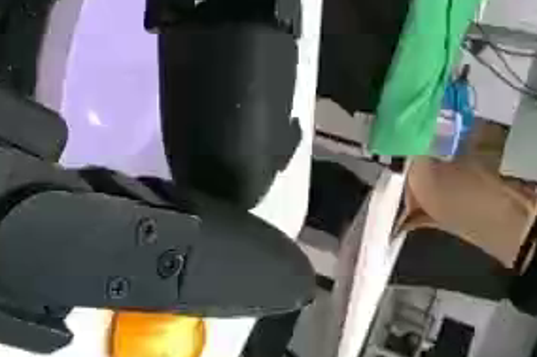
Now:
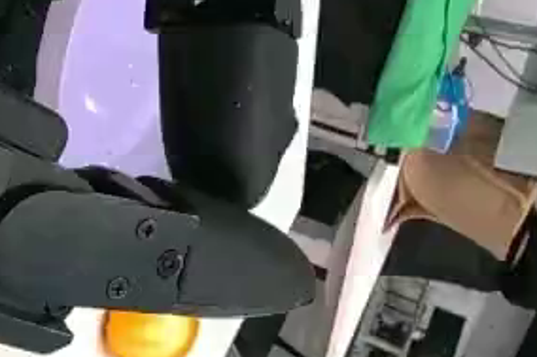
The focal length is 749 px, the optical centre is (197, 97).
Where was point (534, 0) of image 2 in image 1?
[535, 7]
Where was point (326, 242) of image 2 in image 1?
[332, 253]
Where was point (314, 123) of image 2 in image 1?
[319, 133]
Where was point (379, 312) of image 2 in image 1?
[387, 323]
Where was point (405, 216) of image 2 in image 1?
[412, 225]
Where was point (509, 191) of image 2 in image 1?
[516, 198]
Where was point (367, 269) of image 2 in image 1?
[375, 279]
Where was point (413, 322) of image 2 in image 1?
[422, 332]
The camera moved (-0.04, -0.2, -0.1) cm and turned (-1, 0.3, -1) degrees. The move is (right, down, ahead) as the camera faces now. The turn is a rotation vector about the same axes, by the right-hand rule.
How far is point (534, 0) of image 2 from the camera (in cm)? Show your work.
Same point in image 1: (535, 7)
Lens distortion: small
Without the rotation = (535, 7) rotated by (1, -0.3, 1) degrees = (533, 0)
Shift in x = 533 − 534 = -1 px, too small to triangulate
Depth ≈ 223.1 cm
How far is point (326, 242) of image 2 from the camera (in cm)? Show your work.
Same point in image 1: (332, 253)
Lens distortion: small
Without the rotation = (332, 253) rotated by (1, -0.3, 1) degrees = (325, 242)
Shift in x = 325 − 326 = -1 px, too small to triangulate
Depth ≈ 130.5 cm
